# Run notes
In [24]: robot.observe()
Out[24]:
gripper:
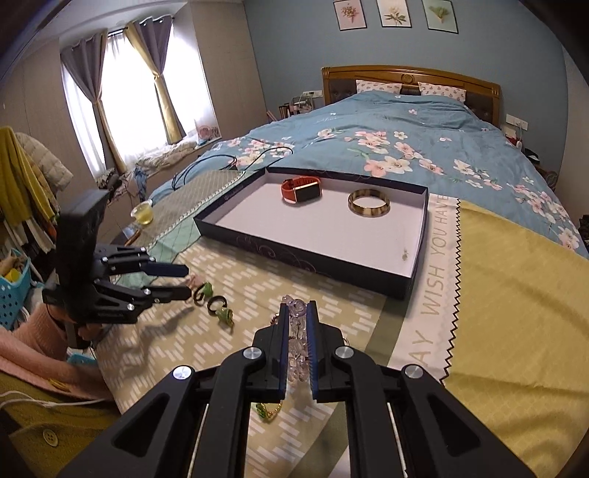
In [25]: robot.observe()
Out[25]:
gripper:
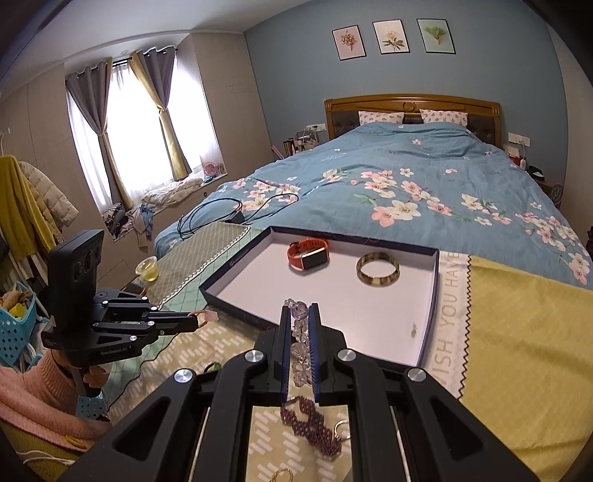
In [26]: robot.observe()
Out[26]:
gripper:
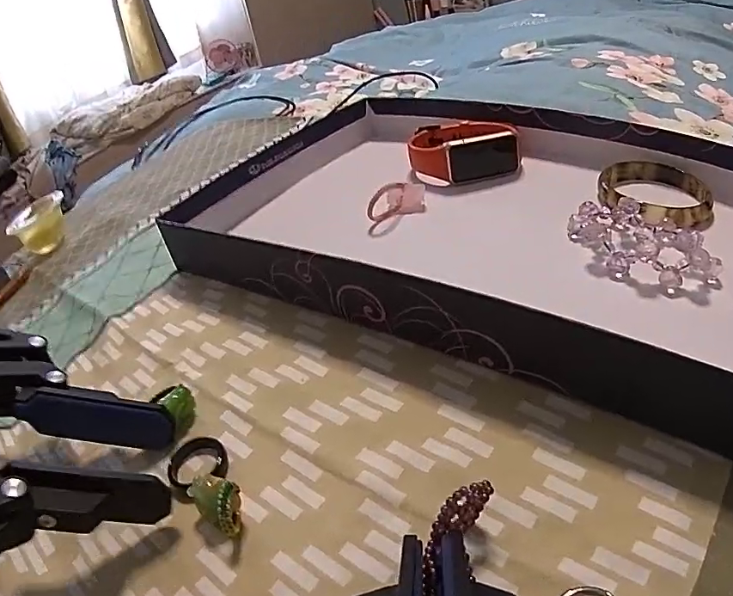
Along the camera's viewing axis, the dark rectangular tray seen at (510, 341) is 0.159 m out.
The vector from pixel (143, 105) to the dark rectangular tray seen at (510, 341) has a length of 2.307 m.
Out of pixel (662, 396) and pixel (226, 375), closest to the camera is pixel (662, 396).
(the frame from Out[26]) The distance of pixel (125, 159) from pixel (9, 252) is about 0.602 m.
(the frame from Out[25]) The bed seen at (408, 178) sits 0.772 m from the camera.
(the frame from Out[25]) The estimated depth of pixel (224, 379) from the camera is 0.066 m.
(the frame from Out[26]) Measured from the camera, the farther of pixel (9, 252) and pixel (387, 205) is pixel (9, 252).
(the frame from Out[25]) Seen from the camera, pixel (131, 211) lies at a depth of 1.757 m.
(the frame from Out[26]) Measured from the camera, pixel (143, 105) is 2.039 m away.
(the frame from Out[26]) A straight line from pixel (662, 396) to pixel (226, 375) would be 0.157 m long.
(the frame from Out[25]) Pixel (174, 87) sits 1.806 m from the camera.
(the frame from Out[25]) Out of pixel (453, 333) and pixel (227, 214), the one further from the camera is pixel (227, 214).
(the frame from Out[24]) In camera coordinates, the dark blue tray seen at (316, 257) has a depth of 0.218 m.
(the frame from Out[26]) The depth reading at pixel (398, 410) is 0.169 m.
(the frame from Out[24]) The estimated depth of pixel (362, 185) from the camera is 0.334 m.
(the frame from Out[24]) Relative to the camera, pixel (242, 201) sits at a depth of 0.386 m.
